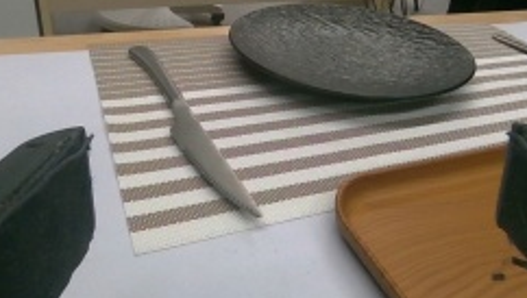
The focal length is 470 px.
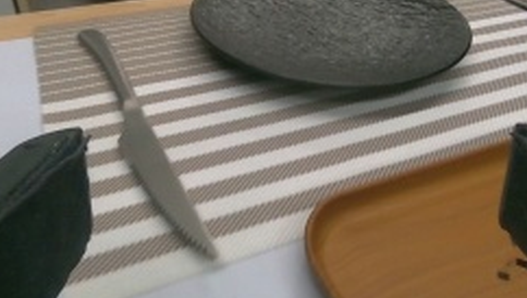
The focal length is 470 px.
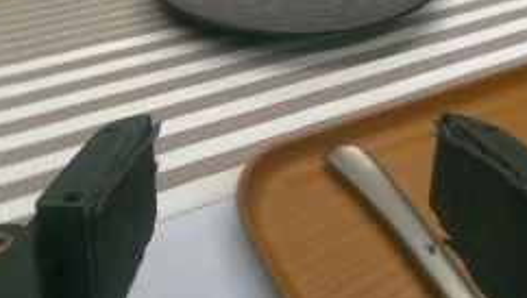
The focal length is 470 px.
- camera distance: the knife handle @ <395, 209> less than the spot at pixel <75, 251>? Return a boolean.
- false
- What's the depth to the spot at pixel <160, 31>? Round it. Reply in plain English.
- Roughly 30cm from the viewpoint.
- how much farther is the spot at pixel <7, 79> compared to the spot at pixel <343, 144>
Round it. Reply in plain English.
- Depth difference is 5cm.
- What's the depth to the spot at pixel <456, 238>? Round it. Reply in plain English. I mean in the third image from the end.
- It's about 24cm away.
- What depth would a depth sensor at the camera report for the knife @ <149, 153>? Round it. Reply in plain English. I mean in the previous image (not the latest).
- Approximately 25cm.
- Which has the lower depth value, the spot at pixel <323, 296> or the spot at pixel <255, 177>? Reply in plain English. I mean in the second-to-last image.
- Pretty sure it's the spot at pixel <323, 296>.
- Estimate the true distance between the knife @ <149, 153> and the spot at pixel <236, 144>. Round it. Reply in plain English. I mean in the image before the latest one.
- About 5cm.
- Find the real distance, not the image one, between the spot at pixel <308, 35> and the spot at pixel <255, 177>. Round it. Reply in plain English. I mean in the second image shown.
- It's about 15cm.
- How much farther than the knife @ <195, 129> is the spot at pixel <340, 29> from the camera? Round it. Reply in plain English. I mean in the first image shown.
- Roughly 16cm.
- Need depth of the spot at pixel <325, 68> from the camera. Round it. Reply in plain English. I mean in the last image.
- The spot at pixel <325, 68> sits about 27cm away.
